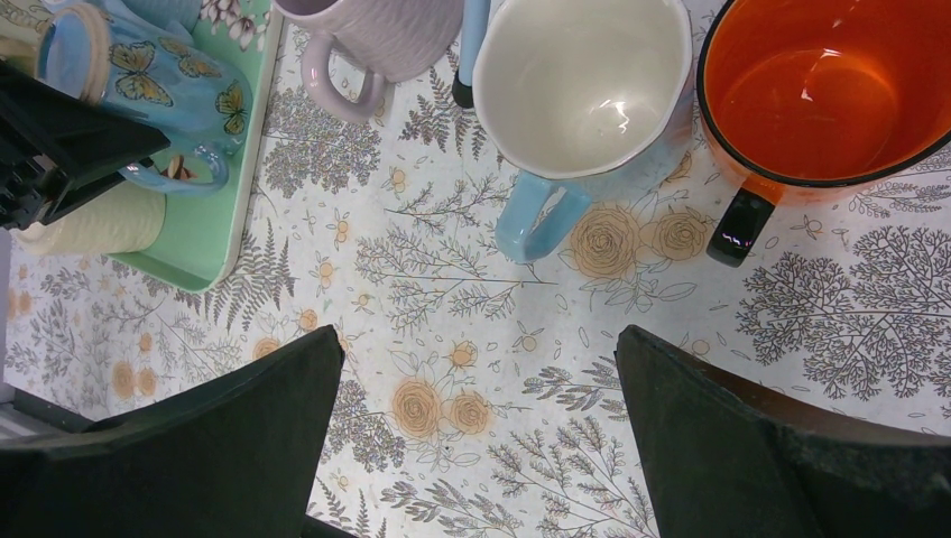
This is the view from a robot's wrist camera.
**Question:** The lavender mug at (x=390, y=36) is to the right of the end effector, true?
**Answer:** No

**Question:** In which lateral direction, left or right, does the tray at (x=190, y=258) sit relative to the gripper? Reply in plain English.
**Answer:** Left, that's it.

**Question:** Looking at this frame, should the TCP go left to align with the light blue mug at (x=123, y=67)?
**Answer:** Yes

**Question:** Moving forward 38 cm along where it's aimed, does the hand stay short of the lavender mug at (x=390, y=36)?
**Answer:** No

